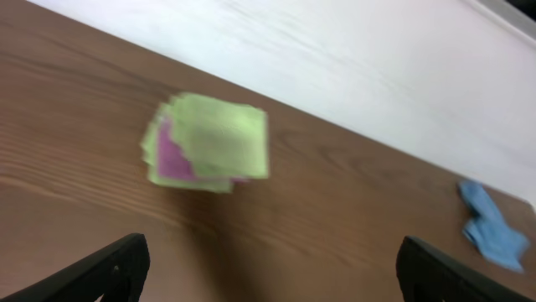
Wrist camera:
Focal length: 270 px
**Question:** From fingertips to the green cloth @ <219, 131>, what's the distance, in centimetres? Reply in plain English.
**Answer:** The gap is 35.2 cm.

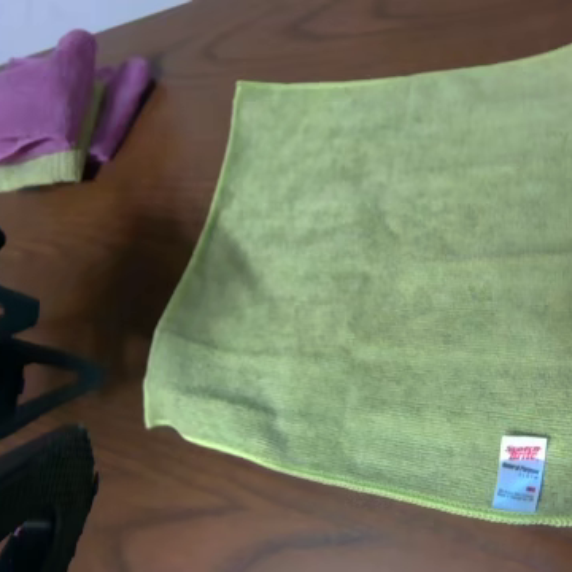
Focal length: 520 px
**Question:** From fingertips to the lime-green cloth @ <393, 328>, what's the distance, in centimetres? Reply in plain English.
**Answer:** The gap is 22.0 cm.

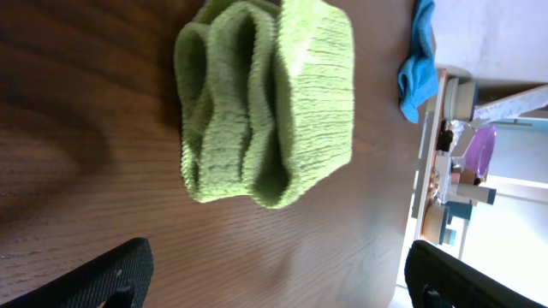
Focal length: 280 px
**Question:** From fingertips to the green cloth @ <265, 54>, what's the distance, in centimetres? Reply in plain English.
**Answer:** The gap is 7.8 cm.

